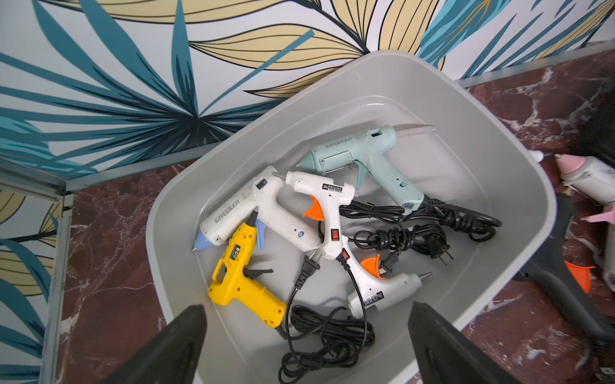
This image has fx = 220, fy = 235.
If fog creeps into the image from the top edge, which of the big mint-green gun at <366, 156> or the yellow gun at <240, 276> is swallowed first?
the big mint-green gun
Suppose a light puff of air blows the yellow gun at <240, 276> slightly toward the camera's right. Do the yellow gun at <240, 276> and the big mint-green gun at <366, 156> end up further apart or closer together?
closer together
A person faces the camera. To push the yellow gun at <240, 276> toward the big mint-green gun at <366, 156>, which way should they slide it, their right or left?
left
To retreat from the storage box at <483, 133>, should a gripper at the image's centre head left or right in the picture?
left
